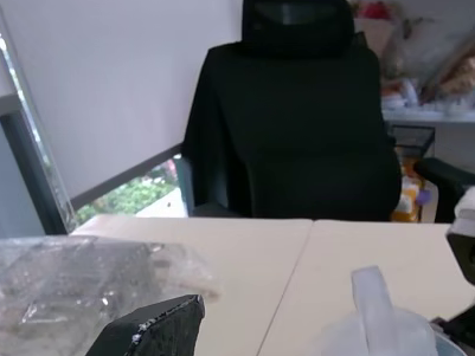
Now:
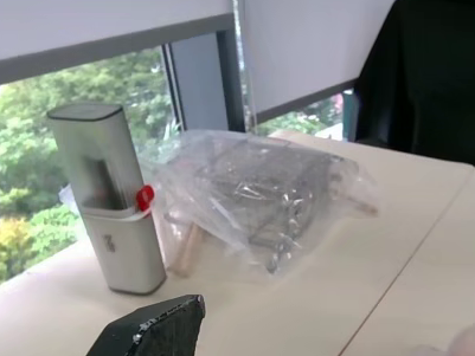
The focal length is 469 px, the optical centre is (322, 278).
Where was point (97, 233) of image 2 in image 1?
out of view
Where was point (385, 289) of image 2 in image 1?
out of view
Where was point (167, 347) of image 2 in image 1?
on the gripper
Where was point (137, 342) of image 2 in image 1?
on the gripper
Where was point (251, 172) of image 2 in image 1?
[43, 288]
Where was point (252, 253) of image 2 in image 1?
out of view
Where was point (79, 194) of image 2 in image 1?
out of view
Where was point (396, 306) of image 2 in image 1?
out of view
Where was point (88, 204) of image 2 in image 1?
out of view
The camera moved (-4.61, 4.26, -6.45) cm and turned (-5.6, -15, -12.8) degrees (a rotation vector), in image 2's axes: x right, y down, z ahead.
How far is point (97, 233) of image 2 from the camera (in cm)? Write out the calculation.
In image 1: out of view, so can't triangulate
Estimated depth ≈ 44.8 cm
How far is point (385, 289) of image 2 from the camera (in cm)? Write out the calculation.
In image 1: out of view, so can't triangulate
Estimated depth ≈ 47.8 cm
